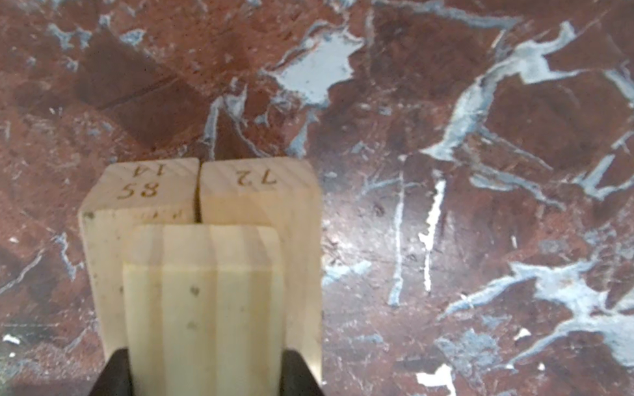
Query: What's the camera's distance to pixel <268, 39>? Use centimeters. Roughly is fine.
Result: It's roughly 10 cm from the lens.
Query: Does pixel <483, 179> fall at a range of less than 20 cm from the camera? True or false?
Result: True
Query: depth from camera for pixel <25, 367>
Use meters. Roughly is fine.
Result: That's 0.13 m.
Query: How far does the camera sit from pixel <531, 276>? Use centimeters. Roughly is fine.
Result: Looks like 15 cm.
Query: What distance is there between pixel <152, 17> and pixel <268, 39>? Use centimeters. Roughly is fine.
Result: Roughly 3 cm.
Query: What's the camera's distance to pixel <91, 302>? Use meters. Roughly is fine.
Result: 0.13 m.
